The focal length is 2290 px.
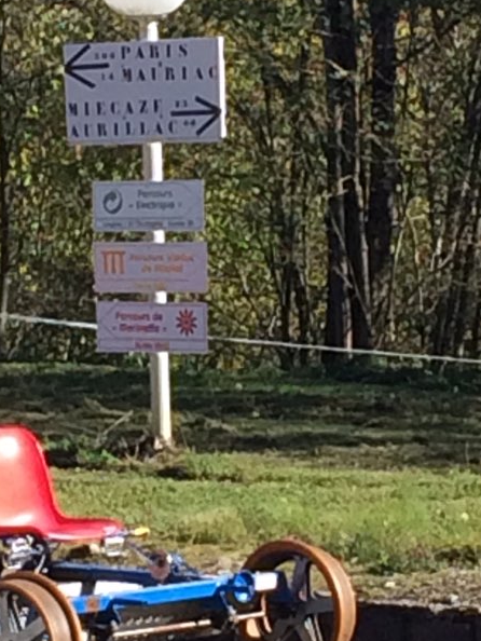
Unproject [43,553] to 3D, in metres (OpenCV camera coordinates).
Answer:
(-0.88, 1.03, 10.17)

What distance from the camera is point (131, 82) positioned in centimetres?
1513

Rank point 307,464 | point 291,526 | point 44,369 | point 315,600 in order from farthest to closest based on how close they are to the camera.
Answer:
point 44,369
point 307,464
point 291,526
point 315,600

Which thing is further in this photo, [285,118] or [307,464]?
[285,118]

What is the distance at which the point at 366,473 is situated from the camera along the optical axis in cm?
1515

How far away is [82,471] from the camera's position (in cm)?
1535

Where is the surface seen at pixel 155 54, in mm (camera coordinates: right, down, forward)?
(-553, -1737, 15020)

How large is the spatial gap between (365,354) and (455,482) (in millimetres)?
8329

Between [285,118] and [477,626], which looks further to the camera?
[285,118]

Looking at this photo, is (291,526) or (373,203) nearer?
(291,526)

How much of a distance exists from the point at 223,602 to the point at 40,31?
58.2 ft

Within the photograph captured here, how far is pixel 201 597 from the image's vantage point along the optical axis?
31.7 ft

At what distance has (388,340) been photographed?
2436 cm

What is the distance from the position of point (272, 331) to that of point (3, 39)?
4691mm

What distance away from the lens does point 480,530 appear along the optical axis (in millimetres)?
12243

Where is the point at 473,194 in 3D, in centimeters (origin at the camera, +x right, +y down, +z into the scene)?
(240, -129, 2355)

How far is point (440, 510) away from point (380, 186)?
10946mm

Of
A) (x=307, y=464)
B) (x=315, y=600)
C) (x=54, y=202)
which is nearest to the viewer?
(x=315, y=600)

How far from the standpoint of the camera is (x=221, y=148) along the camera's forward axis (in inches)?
995

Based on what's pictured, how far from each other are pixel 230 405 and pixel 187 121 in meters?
4.46

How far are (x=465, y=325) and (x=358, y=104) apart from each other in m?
2.65

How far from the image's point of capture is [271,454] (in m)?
16.2

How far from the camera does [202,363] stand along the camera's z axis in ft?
83.2
